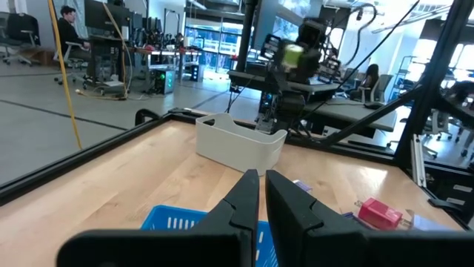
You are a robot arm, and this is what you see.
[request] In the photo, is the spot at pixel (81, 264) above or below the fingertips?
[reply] below
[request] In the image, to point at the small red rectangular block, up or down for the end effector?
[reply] down
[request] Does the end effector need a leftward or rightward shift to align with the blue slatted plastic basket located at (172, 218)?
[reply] left
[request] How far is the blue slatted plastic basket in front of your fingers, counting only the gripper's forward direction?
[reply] 5.5 inches
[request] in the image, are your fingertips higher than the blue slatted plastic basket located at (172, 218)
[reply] yes
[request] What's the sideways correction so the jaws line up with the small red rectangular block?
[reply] right 8.9 inches
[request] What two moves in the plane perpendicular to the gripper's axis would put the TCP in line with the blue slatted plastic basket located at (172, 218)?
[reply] left 3.6 inches, then down 5.4 inches
